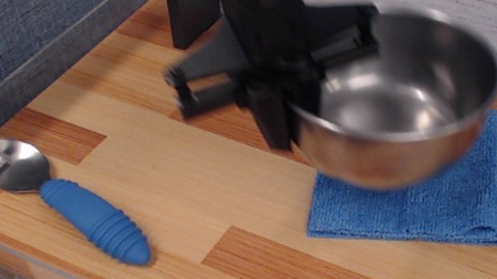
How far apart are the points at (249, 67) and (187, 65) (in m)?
0.029
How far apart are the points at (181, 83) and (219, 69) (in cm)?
1.8
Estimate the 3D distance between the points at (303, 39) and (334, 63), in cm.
3.2
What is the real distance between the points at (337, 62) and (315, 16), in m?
0.026
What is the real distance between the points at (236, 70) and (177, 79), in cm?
2.7
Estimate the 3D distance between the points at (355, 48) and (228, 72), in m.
0.067
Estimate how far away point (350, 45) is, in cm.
41.9
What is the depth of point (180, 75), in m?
0.390
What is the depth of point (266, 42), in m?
0.384
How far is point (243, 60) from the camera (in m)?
0.392
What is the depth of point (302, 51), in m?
0.396
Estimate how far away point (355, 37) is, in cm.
42.3
